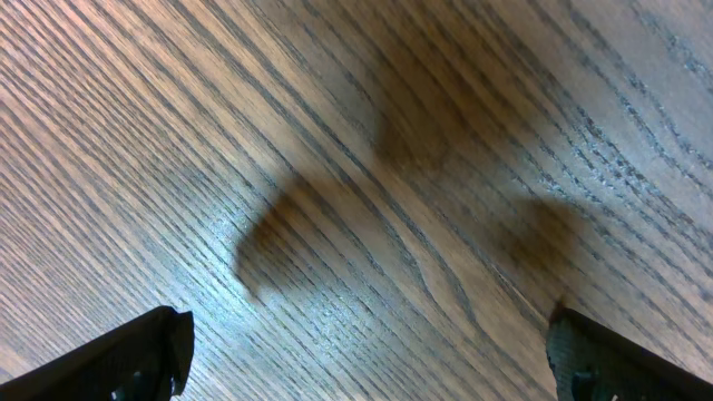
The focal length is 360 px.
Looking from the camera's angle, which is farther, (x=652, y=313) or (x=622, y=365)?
(x=652, y=313)

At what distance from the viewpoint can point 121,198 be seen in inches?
4.38

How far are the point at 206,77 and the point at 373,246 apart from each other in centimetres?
6.4

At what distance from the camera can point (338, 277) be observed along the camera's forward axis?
106 millimetres

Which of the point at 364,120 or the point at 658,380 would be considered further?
the point at 364,120

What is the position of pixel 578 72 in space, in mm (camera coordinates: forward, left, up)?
(79, -49, 28)

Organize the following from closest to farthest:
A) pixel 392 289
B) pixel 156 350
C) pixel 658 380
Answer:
pixel 658 380
pixel 156 350
pixel 392 289

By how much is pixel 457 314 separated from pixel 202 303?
81mm

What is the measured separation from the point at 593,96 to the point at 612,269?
0.143 ft

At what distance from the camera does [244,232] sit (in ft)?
0.351

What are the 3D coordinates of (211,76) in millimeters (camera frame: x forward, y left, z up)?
(94, 38, 33)

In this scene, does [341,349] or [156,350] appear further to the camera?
[341,349]

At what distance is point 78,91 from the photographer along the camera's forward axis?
0.337 ft

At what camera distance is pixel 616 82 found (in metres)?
0.078

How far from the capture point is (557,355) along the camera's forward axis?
0.090m

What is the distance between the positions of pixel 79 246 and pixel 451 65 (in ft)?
0.424

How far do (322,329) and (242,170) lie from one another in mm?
54

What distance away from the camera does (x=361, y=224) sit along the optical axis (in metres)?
0.099

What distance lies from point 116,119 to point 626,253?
0.142m

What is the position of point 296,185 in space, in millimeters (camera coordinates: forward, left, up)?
(99, 17, 4)

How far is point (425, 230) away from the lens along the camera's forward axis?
9.7cm

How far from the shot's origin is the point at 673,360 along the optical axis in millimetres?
95

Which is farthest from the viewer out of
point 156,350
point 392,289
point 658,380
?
point 392,289
